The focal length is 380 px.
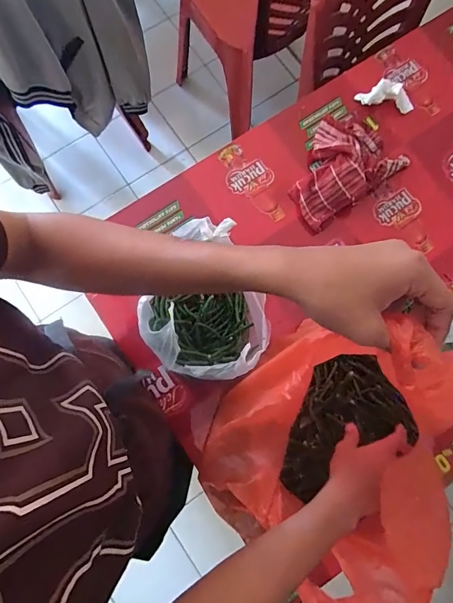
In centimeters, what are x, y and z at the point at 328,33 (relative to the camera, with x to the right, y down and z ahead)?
(25.8, -67.6, 94.7)

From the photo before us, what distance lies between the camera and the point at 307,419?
600mm

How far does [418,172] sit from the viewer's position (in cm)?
82.4

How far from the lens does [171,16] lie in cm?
171.4

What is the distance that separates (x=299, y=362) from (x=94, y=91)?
1.118m

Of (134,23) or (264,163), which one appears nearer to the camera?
(264,163)

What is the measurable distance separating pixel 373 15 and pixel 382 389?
3.101 feet

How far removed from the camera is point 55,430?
0.980 ft

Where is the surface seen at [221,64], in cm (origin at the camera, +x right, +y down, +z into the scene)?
(-2.3, -102.2, 161.6)

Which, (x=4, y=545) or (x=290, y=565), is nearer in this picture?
(x=4, y=545)

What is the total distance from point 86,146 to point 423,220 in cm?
139.6

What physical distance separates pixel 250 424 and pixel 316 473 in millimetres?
137

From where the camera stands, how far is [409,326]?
0.290 meters

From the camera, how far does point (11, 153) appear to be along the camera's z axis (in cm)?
112.5

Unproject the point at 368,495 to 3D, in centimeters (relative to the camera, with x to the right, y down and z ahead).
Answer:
(17.0, 23.4, 45.2)

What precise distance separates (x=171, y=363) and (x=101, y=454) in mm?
300

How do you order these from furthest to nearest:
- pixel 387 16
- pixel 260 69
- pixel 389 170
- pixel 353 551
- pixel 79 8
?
pixel 260 69
pixel 387 16
pixel 79 8
pixel 389 170
pixel 353 551

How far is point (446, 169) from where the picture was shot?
0.828 metres

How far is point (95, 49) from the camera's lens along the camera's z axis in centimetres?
101.7

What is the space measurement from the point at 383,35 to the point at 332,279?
1098 millimetres

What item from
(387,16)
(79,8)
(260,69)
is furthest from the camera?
(260,69)

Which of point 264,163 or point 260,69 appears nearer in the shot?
point 264,163

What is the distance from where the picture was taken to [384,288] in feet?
0.888
